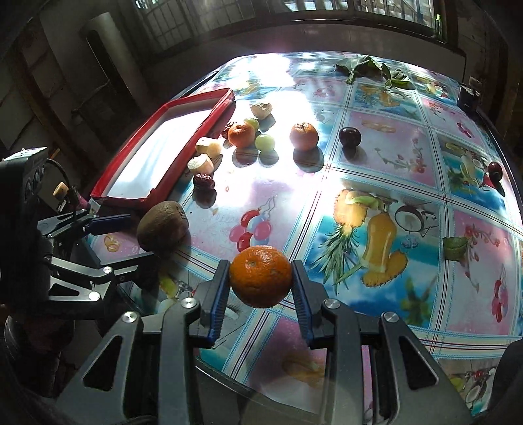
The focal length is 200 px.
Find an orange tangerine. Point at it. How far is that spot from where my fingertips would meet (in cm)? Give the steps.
Where the fingertips would meet: at (260, 270), depth: about 12.9 cm
Orange tangerine: at (261, 276), depth: about 9.9 cm
Ahead = object depth - fingertip depth = 9.9 - 12.9 = -3.0 cm
Right of the fingertips: about 0.0 cm
Down from the fingertips: about -0.6 cm
Straight-line distance = sqrt(ahead^2 + right^2 + down^2) = sqrt((-3.0)^2 + 0.0^2 + (-0.6)^2) = 3.1 cm
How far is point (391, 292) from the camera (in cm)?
12.5
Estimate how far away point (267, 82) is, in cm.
39.4
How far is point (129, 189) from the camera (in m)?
0.284
